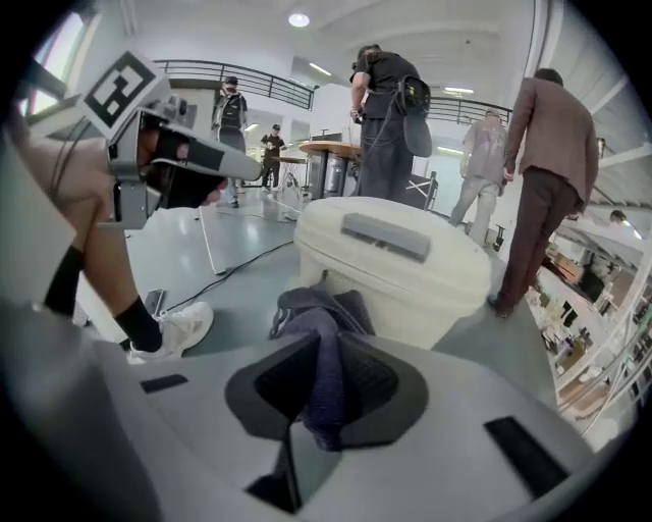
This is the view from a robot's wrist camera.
Query: Verify: the spot at (x=276, y=201) has smaller depth from the camera than the bin at (x=408, y=254).
Result: no
Query: From the camera, how far is the spot at (x=340, y=169)?
Result: 236.3 cm
Query: Need depth of the spot at (x=278, y=233) from the camera.
Result: 113.7 cm
Query: Work out how far the spot at (x=434, y=275) is from the camera's viewpoint.
Result: 9.4 cm
Query: Please identify which of the spot at (x=220, y=294) and the spot at (x=395, y=292) is nearest the camera.
Result: the spot at (x=395, y=292)
Query: If I'm looking through this camera, how far away is the spot at (x=204, y=164)?
Result: 10.3 cm
Query: What is the distance between the spot at (x=278, y=233) and the bin at (x=408, y=254), measured point to point?
Result: 113.3 cm
Query: Please estimate how far the spot at (x=434, y=275) lies from the spot at (x=220, y=294).
Result: 66.4 cm
